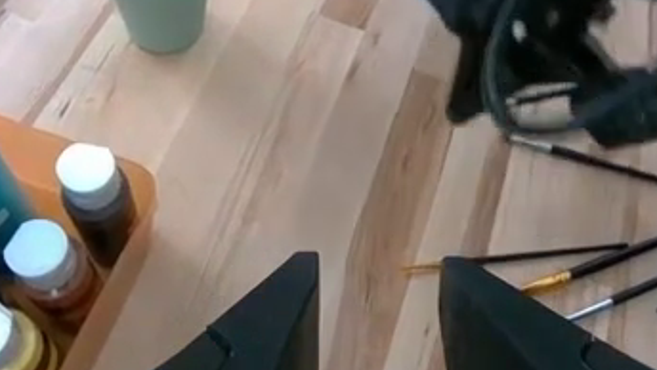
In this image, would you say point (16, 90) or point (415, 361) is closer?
point (415, 361)

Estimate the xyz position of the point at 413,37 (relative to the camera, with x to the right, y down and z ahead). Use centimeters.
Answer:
(6.7, -11.6, 48.7)

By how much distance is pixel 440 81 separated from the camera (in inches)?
18.55

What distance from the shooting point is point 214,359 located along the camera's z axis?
0.068 meters

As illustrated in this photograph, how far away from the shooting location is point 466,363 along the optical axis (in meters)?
0.089

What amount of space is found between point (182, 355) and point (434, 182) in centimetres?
37.3

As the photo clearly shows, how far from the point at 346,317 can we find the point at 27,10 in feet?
1.034

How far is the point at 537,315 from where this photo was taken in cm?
8.0

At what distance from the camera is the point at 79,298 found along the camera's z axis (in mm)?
302

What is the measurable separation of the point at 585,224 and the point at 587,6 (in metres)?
0.191

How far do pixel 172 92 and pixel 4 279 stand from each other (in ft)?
0.567

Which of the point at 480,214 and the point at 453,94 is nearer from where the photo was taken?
the point at 453,94

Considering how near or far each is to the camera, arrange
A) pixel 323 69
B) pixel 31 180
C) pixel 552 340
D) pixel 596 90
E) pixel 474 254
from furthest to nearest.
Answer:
pixel 323 69 > pixel 474 254 > pixel 31 180 > pixel 596 90 > pixel 552 340

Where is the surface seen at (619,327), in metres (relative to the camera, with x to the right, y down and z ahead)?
(0.190, 0.093, 0.401)

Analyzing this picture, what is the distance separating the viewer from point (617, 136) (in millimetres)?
283

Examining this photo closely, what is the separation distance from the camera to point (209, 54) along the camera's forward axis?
0.451 meters

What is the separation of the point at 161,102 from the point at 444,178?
203 mm

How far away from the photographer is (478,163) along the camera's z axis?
443 mm

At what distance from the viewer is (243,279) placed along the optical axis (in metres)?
0.379

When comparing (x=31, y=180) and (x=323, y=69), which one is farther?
(x=323, y=69)

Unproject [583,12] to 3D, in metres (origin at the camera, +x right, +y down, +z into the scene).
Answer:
(0.121, -0.082, 0.293)

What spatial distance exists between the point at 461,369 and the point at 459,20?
0.219 metres

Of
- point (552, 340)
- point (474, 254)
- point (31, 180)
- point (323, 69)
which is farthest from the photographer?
point (323, 69)
